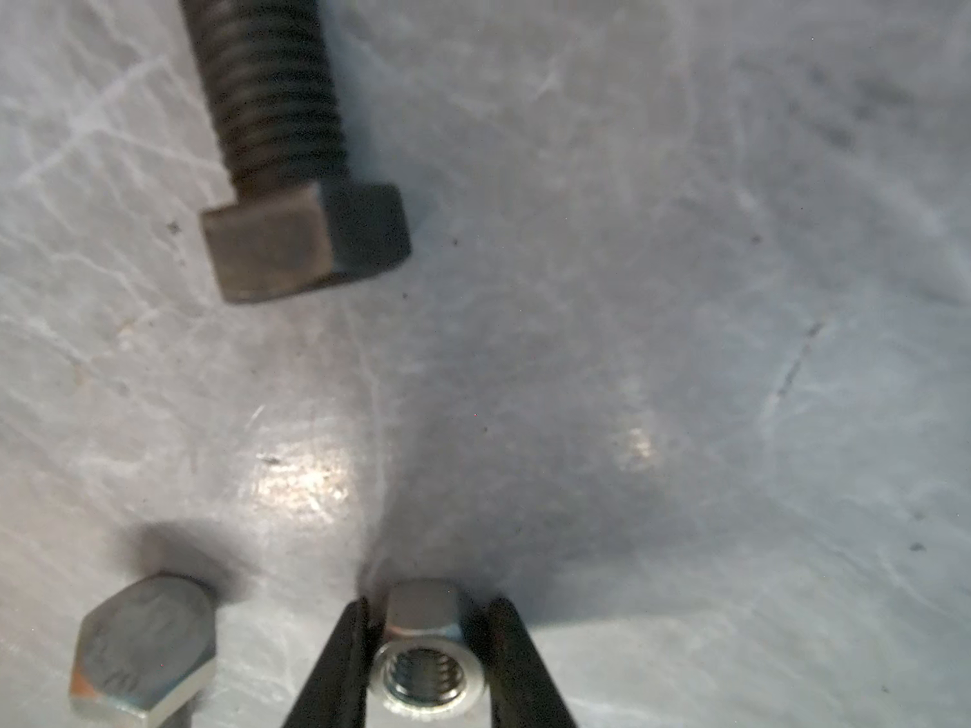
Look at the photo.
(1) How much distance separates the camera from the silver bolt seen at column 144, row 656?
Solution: 3.3 inches
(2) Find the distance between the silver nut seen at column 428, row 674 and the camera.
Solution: 3.5 inches
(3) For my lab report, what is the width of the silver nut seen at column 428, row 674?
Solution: 0.7 inches
